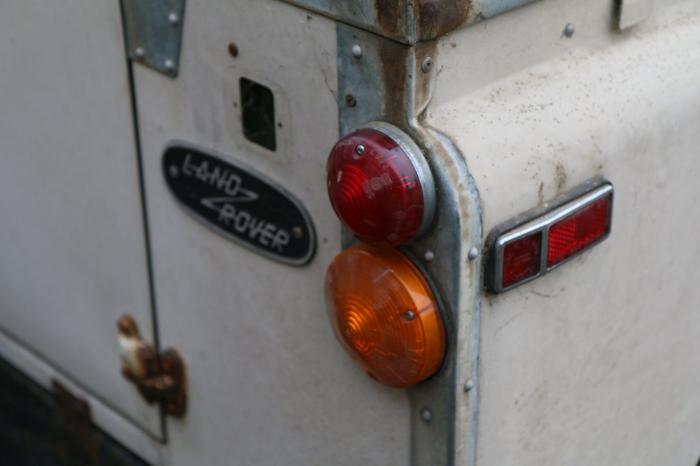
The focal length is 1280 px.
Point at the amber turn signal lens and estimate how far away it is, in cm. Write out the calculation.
Position in the image: (384, 314)
Endpoints: (348, 250), (420, 380)
Size in pixels = sqrt((420 - 348)^2 + (380 - 250)^2) = 149 px
Physical size: about 8.8 cm
Distance = focal length * physical size / size in pixels = 1280 * 8.8 / 149 = 75.6 cm
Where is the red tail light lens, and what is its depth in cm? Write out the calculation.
Position in the image: (381, 184)
Endpoints: (357, 130), (404, 240)
Size in pixels = sqrt((404 - 357)^2 + (240 - 130)^2) = 120 px
Physical size: about 6.7 cm
Distance = focal length * physical size / size in pixels = 1280 * 6.7 / 120 = 71.5 cm
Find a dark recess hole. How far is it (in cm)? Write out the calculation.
Position in the image: (257, 114)
Endpoints: (250, 80), (266, 148)
Size in pixels = sqrt((266 - 250)^2 + (148 - 80)^2) = 70 px
Physical size: about 4.4 cm
Distance = focal length * physical size / size in pixels = 1280 * 4.4 / 70 = 80.5 cm
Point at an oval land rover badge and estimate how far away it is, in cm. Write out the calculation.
Position in the image: (240, 204)
Endpoints: (163, 156), (314, 251)
Size in pixels = sqrt((314 - 163)^2 + (251 - 156)^2) = 178 px
Physical size: about 11.7 cm
Distance = focal length * physical size / size in pixels = 1280 * 11.7 / 178 = 84.1 cm
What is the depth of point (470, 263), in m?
0.722
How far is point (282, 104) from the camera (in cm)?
78.2
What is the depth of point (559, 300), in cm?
78.6
